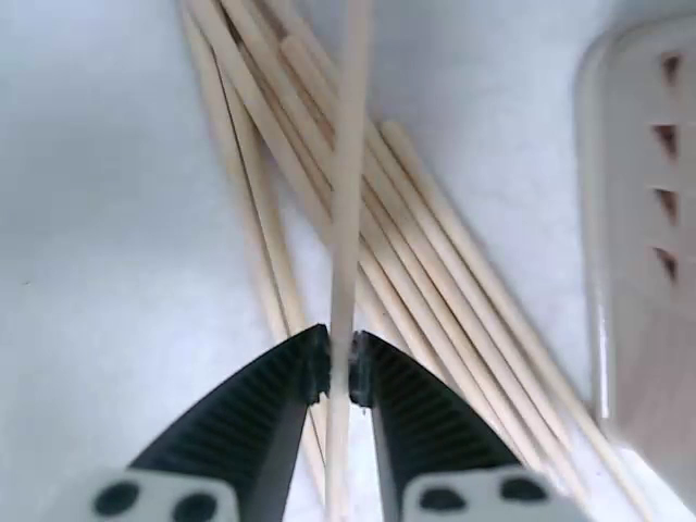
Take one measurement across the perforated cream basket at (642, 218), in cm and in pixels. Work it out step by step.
Real size ~ 13.1 cm
Edge pixels: (635, 25), (635, 450)
Apparent size = 450 - 25 = 425 px
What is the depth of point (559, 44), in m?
0.140
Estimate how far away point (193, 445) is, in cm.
8.8
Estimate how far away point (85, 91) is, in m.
0.134
